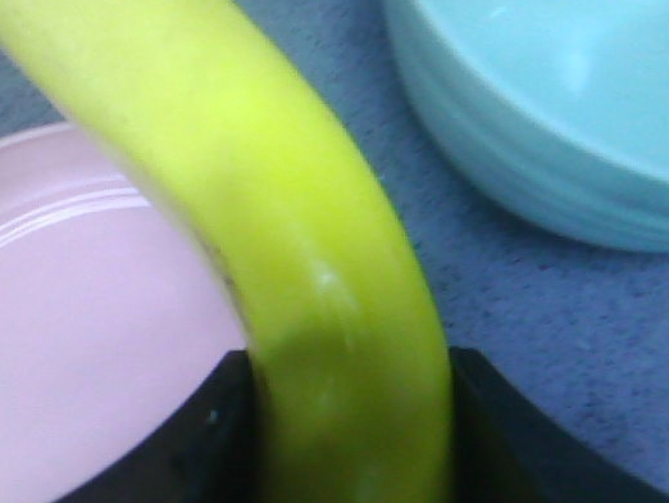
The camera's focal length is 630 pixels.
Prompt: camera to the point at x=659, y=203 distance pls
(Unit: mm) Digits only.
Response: 151

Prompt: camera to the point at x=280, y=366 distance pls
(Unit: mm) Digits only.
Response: 92

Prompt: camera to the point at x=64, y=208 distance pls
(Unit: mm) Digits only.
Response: 228

